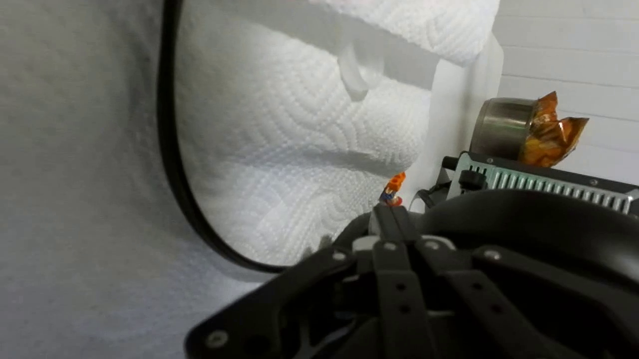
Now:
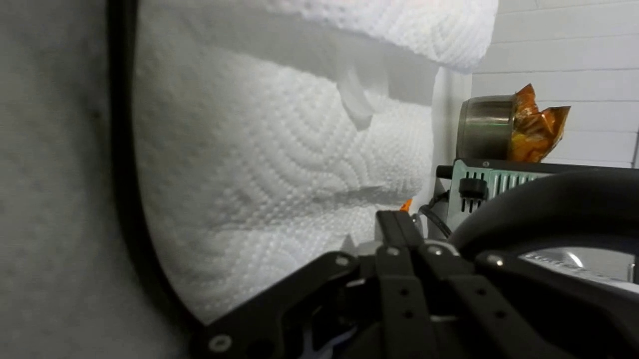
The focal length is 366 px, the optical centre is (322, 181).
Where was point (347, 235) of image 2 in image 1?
[333, 191]
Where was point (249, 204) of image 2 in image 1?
[250, 144]
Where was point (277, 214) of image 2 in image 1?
[272, 157]
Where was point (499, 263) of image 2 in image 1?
on the gripper
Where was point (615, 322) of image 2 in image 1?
on the gripper
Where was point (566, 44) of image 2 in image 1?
[607, 56]
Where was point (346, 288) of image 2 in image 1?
on the gripper
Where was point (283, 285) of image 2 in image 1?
on the gripper
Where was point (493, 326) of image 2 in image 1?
on the gripper
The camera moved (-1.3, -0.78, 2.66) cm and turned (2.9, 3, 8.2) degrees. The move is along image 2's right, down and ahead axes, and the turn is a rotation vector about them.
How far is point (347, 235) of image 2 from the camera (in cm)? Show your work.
Match in image 1: (333, 191)
Lens distortion: small
Without the rotation = (333, 191) rotated by (-2.9, -3, -8.2) degrees = (317, 209)
Disparity in x = 317 - 347 = -30 px
Pixels from centre = 317 - 322 = -5 px
Depth = (focal length * move right - pixels from centre * move ahead) / disparity = (366 * (-1.3) - (-5) * 2.66) / (-30) = (-475.8 - (-13.3)) / (-30) = -462.5 / (-30) = 15.4 cm
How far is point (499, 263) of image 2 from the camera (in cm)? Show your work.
Match in image 1: it moves with the camera, so can't triangulate
Depth by eye ≈ 10.4 cm
